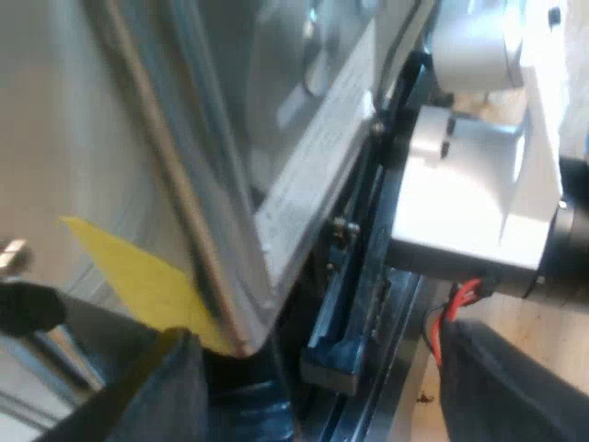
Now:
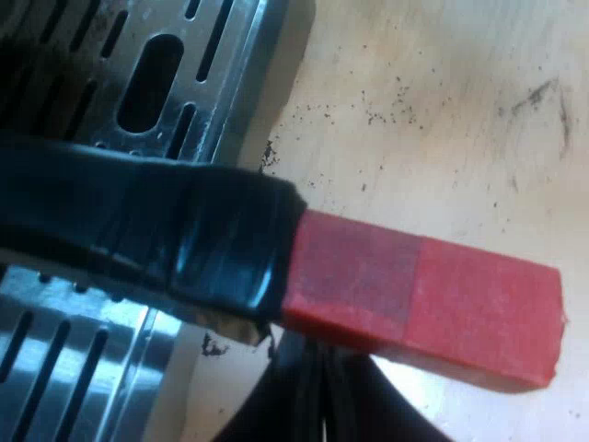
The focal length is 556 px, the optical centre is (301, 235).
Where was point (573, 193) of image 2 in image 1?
out of view
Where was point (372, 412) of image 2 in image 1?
on the gripper
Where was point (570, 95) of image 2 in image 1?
out of view
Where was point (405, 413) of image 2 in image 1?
on the gripper
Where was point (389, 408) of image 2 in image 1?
on the gripper
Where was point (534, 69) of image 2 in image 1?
out of view
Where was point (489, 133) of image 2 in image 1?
out of view
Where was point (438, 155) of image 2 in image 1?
out of view
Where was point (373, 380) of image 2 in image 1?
on the gripper
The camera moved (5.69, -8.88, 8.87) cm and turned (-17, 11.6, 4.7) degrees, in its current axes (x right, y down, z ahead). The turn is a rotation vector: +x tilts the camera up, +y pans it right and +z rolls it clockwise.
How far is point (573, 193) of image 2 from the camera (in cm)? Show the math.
In image 1: out of view, so can't triangulate
Depth by eye ≈ 32.5 cm
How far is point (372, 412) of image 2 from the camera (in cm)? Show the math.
In image 1: it moves with the camera, so can't triangulate
Depth by eye ≈ 8.0 cm
